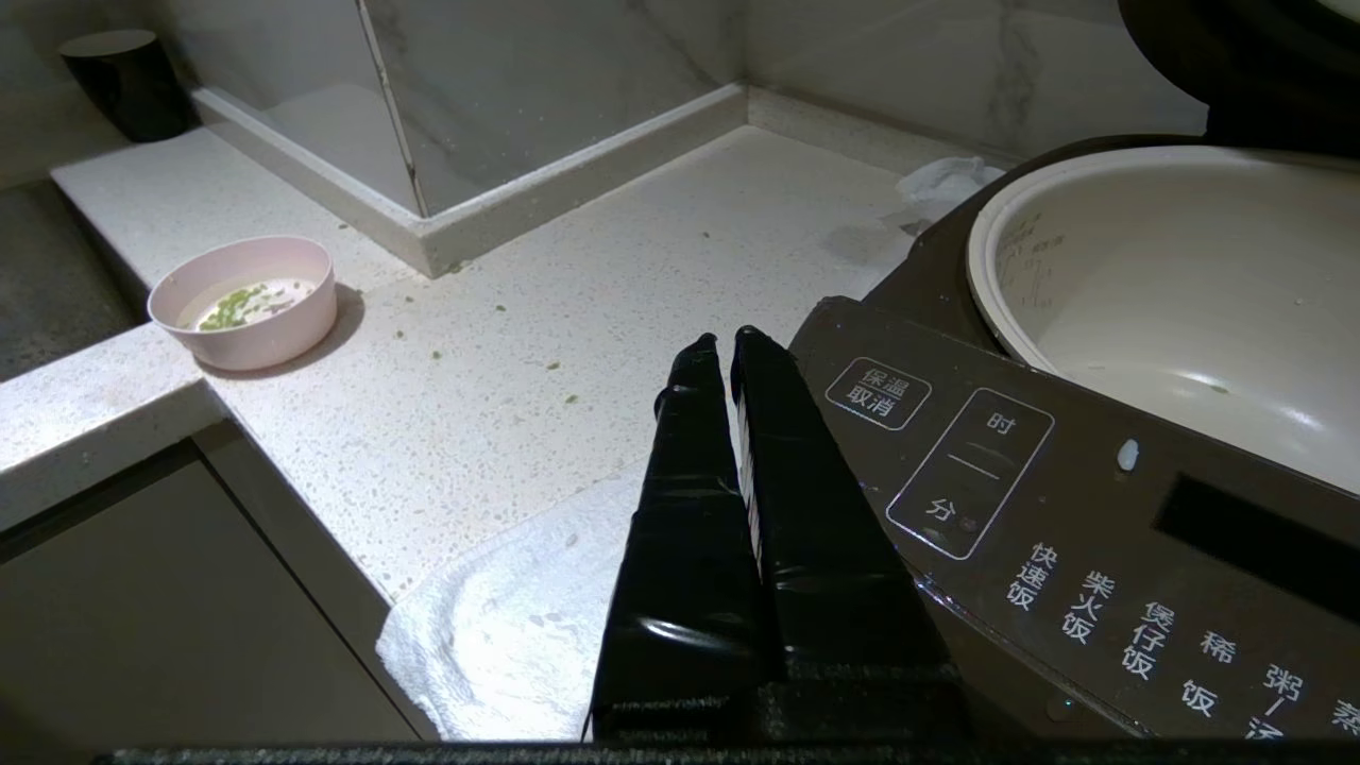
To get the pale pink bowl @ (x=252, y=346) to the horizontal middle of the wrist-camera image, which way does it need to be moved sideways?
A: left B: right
B
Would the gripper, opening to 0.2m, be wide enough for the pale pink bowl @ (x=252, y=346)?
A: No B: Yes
B
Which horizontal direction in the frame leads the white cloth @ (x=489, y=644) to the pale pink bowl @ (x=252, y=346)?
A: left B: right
A
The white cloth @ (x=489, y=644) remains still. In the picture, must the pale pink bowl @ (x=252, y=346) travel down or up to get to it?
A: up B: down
B
